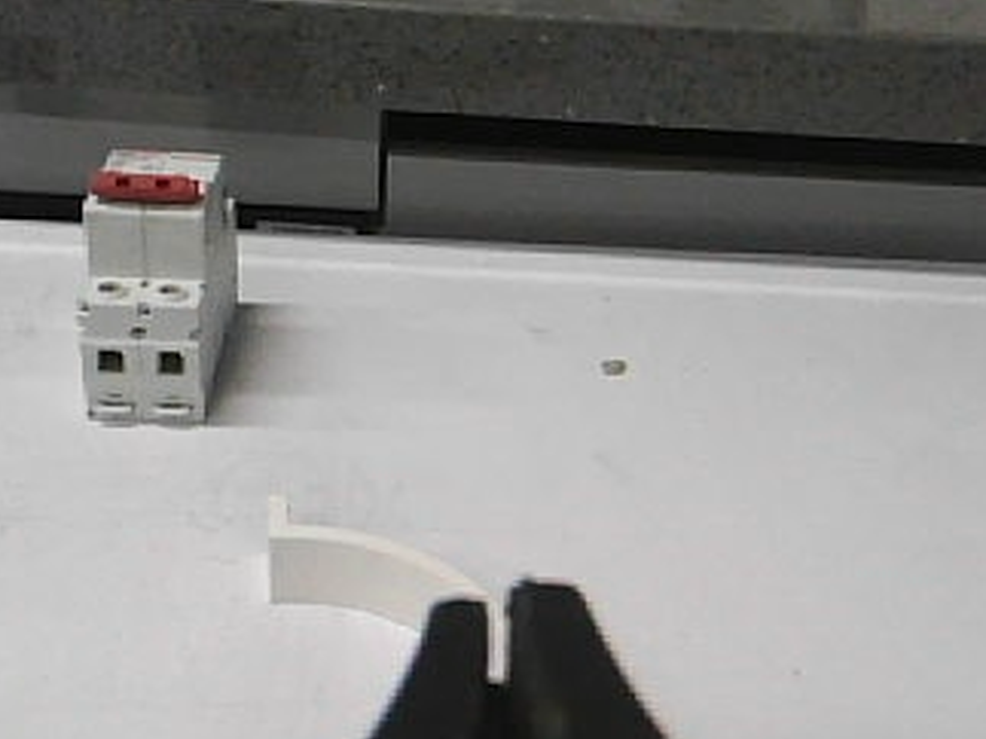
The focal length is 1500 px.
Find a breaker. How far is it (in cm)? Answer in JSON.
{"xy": [157, 303], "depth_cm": 44.6}
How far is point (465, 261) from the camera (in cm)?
57.9
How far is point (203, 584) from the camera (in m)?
0.402
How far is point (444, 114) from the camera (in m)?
0.580
